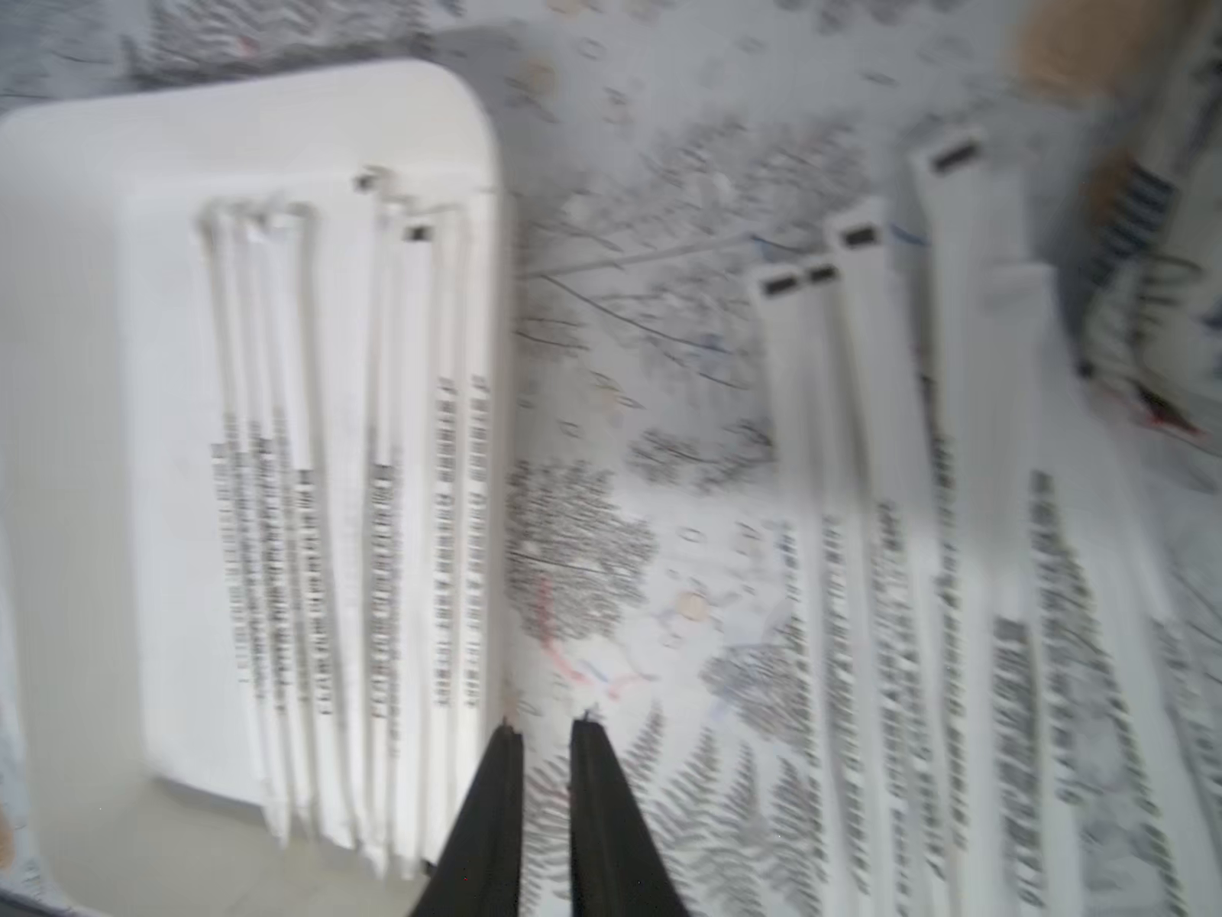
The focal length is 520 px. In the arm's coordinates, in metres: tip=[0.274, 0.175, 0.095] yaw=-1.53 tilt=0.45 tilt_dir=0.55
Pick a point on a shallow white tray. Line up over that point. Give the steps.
Shallow white tray: at (97, 176)
Spot straight below the gripper: (604, 597)
Gap right in the image ≈ -0.178 m
Gap up in the image ≈ 0.136 m
Image right, in the arm's axes = (cos(yaw), sin(yaw)) = (cos(-1.53), sin(-1.53)) = (0.041, -0.999)
Image up, in the arm's axes = (-sin(yaw), cos(yaw)) = (0.999, 0.041)
Move = gap right · image right + gap up · image up = -0.178 · (0.041, -0.999) + 0.136 · (0.999, 0.041) = (0.129, 0.183) m
New position = tip + move = (0.274, 0.175) + (0.129, 0.183) = (0.403, 0.358) m
Length of the move = √(0.129² + 0.183²) = 0.224 m
Lined up to begin with (within 0.02 m)? 0.224 ≥ 0.02, so no
